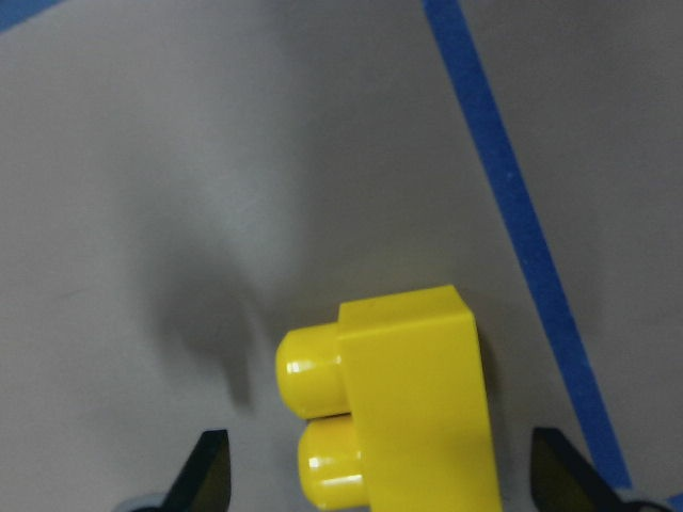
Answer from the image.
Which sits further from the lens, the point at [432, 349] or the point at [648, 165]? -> the point at [648, 165]
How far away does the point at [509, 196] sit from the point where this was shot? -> 0.158 meters
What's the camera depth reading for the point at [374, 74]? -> 0.151 meters
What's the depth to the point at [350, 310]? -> 0.155 meters
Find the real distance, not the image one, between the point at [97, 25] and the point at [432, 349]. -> 0.138 meters
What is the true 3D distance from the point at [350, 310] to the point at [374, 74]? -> 0.073 meters
